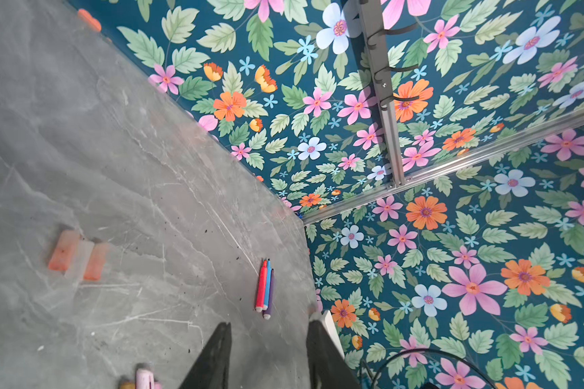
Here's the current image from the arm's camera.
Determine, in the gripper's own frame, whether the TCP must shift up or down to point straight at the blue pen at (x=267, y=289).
down

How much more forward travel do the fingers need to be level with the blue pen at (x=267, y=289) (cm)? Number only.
32.5

